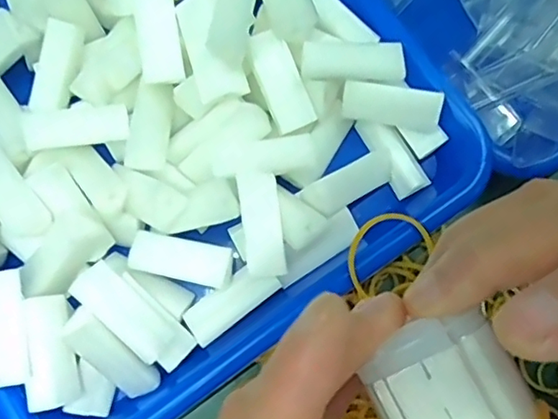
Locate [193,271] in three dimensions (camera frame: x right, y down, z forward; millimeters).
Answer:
(-38, 28, 251)

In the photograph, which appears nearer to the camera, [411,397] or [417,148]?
[411,397]

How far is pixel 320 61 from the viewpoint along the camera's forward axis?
25.8cm

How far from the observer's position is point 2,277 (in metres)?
0.230

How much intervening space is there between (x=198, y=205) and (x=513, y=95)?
6.48 inches

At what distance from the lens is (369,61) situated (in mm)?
258

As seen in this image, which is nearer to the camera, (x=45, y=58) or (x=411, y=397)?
(x=411, y=397)

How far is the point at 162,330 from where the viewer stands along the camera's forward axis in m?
0.241

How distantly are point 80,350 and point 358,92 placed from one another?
16.8 centimetres

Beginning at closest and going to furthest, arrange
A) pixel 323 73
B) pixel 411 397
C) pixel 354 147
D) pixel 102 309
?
pixel 411 397, pixel 102 309, pixel 323 73, pixel 354 147

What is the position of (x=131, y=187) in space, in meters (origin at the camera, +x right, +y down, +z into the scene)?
(-0.065, -0.010, 0.250)

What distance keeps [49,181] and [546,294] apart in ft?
0.700

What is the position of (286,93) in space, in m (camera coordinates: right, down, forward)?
(0.003, -0.053, 0.256)

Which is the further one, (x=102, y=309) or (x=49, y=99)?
(x=49, y=99)

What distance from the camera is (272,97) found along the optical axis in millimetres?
256

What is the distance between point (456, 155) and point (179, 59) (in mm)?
139

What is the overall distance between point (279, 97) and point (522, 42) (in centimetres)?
13.1

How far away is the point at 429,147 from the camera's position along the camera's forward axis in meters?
0.272

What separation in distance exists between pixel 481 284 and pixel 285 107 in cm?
14.7

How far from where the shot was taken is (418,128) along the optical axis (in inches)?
10.48

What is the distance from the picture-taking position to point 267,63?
25.2cm

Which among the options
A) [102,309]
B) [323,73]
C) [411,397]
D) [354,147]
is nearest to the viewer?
[411,397]

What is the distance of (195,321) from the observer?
25.5cm
